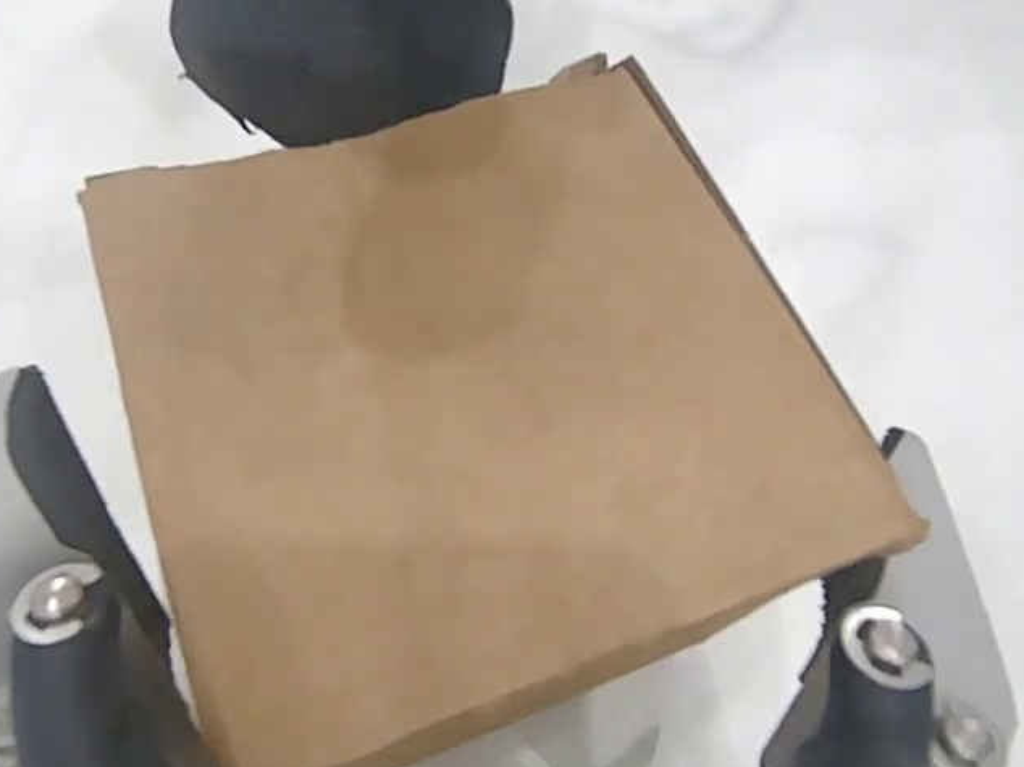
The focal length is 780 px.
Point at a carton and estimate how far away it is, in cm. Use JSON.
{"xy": [472, 441], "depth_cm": 8.2}
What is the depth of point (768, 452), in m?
0.081
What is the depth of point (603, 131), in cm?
10.6
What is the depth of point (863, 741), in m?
0.070
